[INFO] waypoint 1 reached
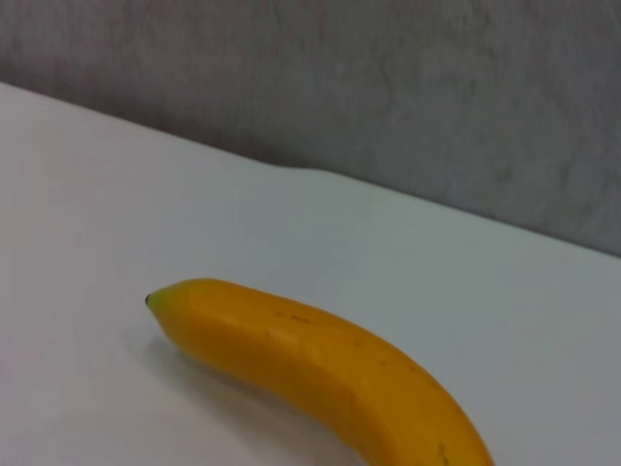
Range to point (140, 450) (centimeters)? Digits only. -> 25.9
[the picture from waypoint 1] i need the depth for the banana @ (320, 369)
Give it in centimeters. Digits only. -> 24.6
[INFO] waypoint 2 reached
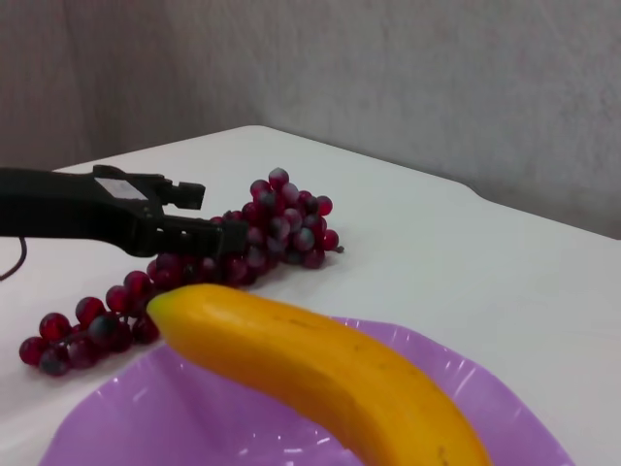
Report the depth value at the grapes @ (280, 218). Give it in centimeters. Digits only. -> 48.0
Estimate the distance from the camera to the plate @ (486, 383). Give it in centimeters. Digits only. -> 32.0
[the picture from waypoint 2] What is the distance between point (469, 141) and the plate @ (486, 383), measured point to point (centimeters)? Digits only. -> 40.5
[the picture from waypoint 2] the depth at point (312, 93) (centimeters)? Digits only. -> 83.5
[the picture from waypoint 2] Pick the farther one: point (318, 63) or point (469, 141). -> point (318, 63)
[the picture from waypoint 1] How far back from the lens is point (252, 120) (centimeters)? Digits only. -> 55.0
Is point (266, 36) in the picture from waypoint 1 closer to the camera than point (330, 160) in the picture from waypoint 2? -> Yes.
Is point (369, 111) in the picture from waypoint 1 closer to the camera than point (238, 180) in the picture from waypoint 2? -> Yes.
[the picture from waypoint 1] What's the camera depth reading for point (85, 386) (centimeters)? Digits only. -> 28.3
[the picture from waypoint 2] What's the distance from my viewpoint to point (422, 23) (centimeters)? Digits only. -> 65.7
